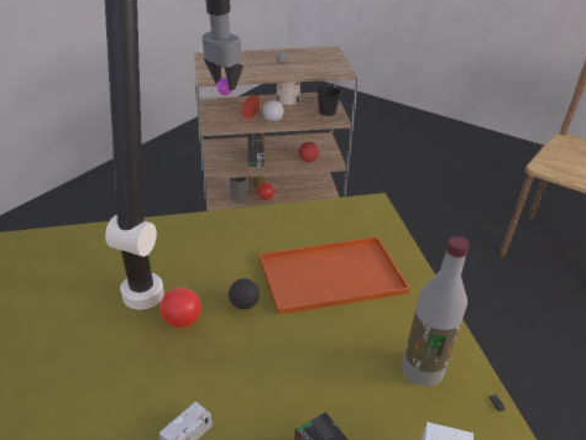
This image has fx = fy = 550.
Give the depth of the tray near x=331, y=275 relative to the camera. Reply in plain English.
122.9 centimeters, roughly.
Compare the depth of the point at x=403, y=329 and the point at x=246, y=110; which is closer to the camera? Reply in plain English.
Looks like the point at x=403, y=329.
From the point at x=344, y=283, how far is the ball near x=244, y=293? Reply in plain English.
They're about 23.7 centimeters apart.
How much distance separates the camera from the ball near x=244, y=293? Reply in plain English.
It's about 109.5 centimeters away.
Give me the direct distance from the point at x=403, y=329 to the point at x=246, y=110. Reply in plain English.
approx 119.7 centimeters
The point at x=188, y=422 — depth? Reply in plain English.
I'd estimate 87.0 centimeters.
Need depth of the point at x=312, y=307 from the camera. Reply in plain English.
113.9 centimeters or so.
